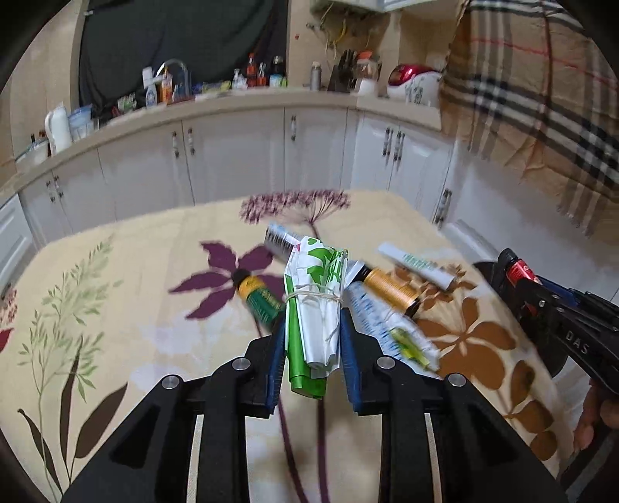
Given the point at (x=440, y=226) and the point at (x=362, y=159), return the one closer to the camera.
Should be the point at (x=440, y=226).
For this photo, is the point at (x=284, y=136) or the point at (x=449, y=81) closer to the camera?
I'd say the point at (x=449, y=81).
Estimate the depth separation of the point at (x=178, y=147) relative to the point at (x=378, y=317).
Looks like 64.1 centimetres.
